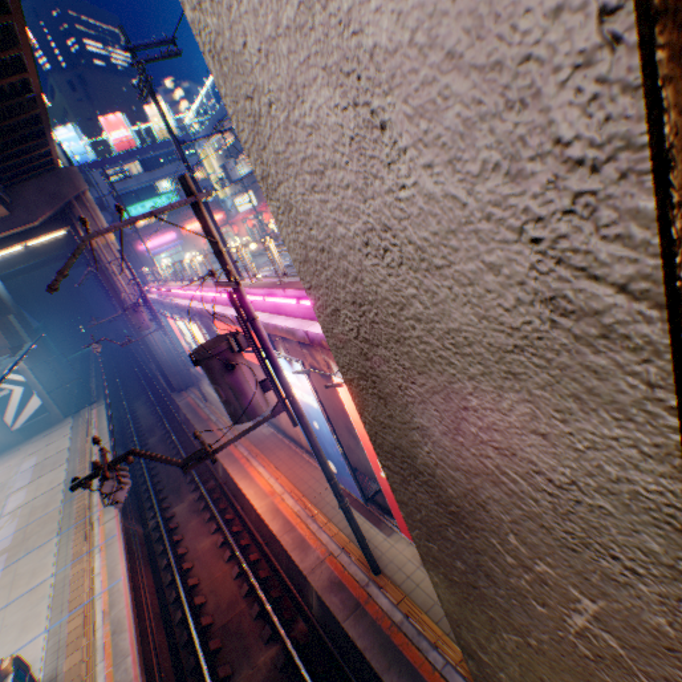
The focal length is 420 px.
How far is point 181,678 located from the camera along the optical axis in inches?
463

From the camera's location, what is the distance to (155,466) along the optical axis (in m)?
24.0

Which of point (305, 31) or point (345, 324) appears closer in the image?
point (305, 31)

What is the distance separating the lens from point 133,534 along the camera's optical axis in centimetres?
1773

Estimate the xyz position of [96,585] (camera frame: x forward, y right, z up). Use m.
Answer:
(14.57, -8.30, -8.32)

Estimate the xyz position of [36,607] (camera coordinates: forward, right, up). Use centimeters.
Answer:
(1473, -1039, -911)

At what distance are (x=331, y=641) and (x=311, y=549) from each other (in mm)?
2350

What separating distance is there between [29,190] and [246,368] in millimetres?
24578

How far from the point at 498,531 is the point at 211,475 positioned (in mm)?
21197

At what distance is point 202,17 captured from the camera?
157cm

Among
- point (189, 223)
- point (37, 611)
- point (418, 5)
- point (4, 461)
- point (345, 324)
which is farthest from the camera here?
point (189, 223)

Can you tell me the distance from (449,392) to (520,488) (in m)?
0.39

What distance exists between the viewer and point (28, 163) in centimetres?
2266

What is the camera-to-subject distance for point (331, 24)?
1.07 metres

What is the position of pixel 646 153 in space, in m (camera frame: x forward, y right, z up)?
(0.66, 0.48, 0.29)

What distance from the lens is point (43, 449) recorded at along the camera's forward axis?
3061 centimetres

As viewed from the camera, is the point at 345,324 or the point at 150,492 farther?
the point at 150,492

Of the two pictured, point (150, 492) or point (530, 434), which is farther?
point (150, 492)

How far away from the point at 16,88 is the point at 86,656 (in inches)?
722

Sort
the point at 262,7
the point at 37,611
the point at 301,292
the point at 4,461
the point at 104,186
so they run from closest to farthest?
the point at 262,7 → the point at 301,292 → the point at 37,611 → the point at 4,461 → the point at 104,186

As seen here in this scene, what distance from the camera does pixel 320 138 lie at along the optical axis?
134cm

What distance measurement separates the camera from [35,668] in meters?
12.2

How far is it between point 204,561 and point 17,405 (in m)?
26.8
